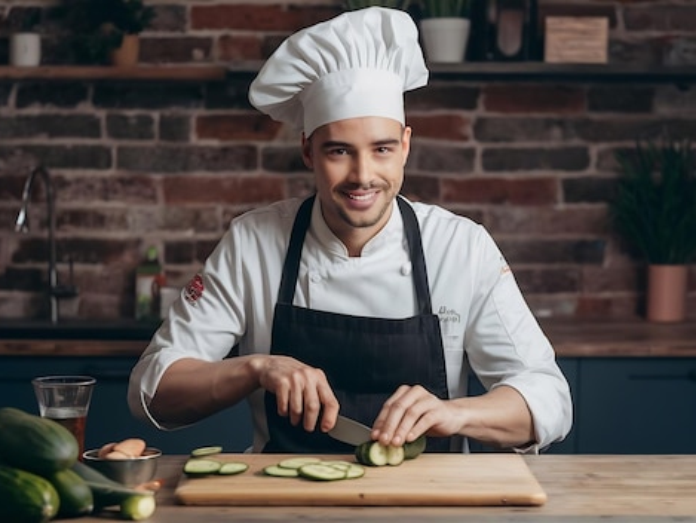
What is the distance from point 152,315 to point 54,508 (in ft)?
7.45

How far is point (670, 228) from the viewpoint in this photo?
150 inches

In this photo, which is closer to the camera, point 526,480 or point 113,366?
point 526,480

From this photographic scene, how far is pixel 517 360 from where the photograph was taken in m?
2.41

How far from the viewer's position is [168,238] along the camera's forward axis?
155 inches

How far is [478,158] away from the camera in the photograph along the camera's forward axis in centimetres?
394

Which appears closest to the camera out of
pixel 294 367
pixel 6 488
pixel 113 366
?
pixel 6 488

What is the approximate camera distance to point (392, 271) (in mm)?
2521

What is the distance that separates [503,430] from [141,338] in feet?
5.35

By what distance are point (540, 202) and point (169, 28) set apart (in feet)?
4.39

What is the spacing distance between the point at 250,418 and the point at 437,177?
1066 mm

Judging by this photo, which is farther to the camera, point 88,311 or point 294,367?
point 88,311

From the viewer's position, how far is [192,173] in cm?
393

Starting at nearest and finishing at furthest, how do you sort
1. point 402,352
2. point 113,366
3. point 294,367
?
point 294,367, point 402,352, point 113,366

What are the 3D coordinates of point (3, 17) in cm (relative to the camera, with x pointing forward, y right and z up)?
(391, -112, 79)

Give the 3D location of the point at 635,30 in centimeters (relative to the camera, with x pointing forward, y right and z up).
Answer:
(395, 95, 76)

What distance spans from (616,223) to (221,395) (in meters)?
2.08

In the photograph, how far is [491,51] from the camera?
3.76 metres

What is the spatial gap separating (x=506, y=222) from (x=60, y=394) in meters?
2.36

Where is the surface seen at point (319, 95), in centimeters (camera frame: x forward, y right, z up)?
(237, -6, 33)

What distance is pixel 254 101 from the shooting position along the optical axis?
2413 mm

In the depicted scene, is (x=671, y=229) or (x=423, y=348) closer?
(x=423, y=348)

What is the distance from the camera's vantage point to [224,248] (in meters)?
2.57
